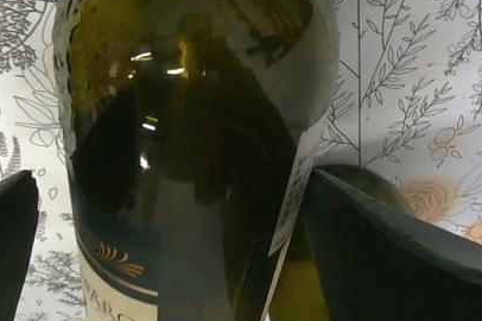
> The bottle at <197, 37> sideways from the fingers: how far (mm)? Use a full sentence.
The lateral shift required before the jaws line up with the bottle at <197, 37> is 6 millimetres to the right.
> Let me know the depth of the bottle at <197, 37>. Measure in mm. Use a full sentence.
The photo places the bottle at <197, 37> at a depth of 85 millimetres.
